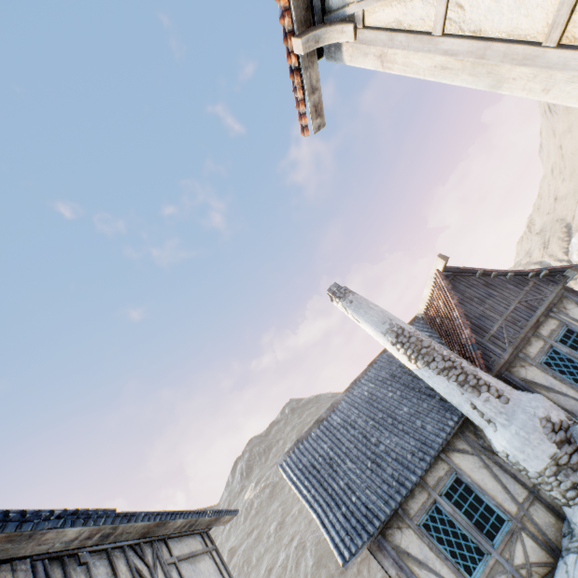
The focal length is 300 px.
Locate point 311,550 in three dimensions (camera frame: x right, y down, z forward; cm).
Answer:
(282, 3316, 3778)

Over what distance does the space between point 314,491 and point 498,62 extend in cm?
961

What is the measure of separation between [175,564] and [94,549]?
214 centimetres

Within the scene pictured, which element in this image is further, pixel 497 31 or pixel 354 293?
pixel 354 293

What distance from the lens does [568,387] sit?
24.7 ft

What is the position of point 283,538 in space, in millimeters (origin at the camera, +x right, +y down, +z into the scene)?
(-943, 40864, 48788)

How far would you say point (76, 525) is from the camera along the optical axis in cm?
360

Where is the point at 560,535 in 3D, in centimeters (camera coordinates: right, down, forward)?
(587, 534, 650)

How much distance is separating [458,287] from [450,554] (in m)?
6.82

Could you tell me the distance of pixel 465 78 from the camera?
2.84 meters

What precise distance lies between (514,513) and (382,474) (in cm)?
289

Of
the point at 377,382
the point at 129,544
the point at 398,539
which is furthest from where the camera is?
the point at 377,382

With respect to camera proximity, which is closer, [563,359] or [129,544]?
[129,544]

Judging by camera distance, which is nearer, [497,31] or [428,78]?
[497,31]

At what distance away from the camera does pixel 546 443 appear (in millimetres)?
6259

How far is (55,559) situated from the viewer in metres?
3.73

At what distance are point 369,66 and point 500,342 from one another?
7975mm

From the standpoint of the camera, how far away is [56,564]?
370 cm

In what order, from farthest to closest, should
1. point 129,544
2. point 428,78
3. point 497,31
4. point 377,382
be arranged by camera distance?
point 377,382
point 129,544
point 428,78
point 497,31

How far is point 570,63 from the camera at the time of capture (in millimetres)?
2213

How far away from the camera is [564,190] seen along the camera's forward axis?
54.0 m

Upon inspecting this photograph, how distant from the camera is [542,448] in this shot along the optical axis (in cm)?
628

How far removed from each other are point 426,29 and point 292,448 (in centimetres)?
1076
